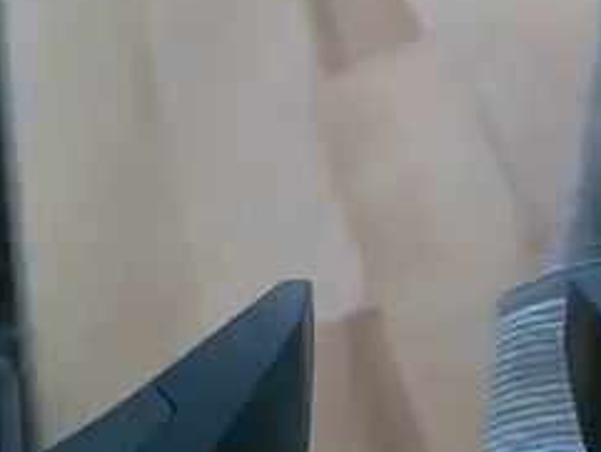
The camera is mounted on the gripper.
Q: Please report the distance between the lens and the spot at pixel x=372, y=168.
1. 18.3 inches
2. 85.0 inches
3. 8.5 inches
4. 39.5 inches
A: 3
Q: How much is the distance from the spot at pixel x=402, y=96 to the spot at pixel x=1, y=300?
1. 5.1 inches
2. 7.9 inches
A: 1
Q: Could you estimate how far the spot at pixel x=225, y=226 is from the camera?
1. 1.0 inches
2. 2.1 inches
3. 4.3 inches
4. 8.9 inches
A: 4
